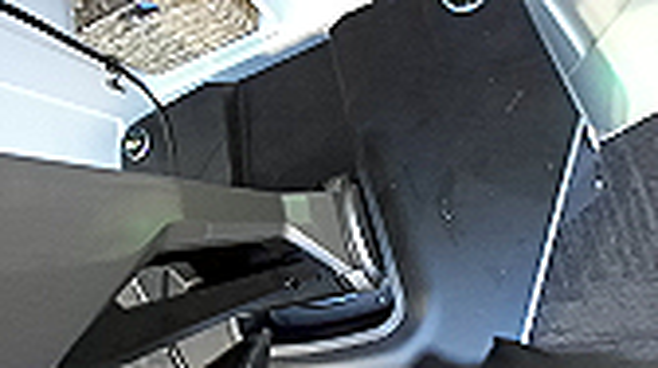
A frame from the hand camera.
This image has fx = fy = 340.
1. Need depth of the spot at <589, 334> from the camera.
565 mm
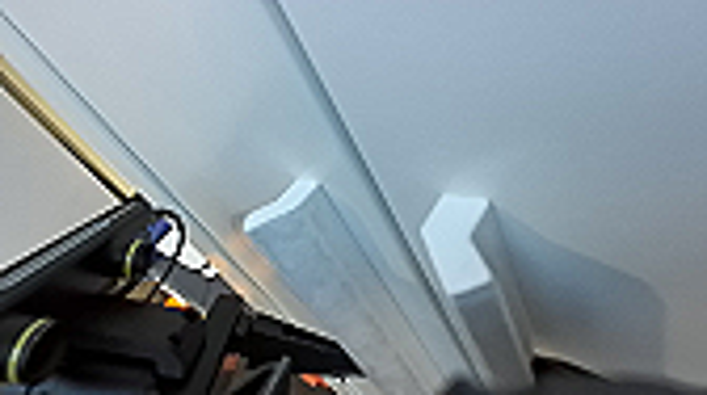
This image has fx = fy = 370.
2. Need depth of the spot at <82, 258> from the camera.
180 mm
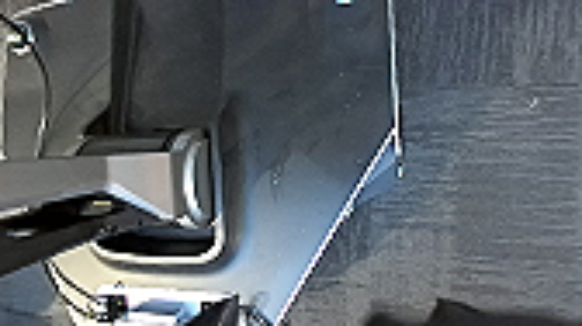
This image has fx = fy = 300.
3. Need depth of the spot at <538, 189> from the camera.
608 mm
